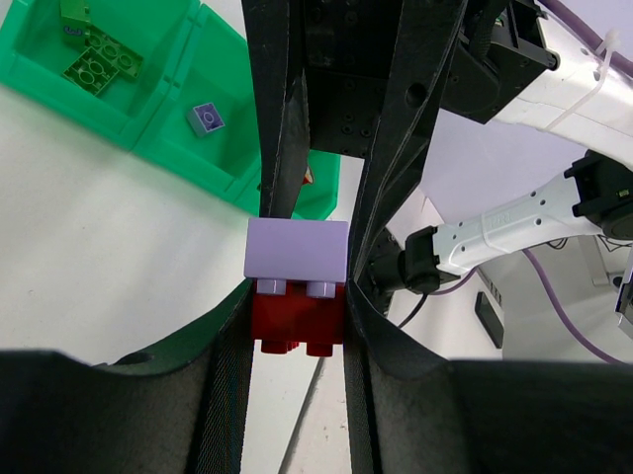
Find the depth of the red brick at (297, 318). [cm]
Answer:
12.1 centimetres.
How far is the red brick at (297, 318) away from the lilac brick at (297, 249)? [cm]
Answer:
2.2 centimetres.
Which is farther from the spot the photo was taken from, the lilac brick at (297, 249) or the point at (446, 152)?
Answer:
The point at (446, 152).
what depth is the point at (123, 70) at
[cm]
Answer:
39.8 centimetres.
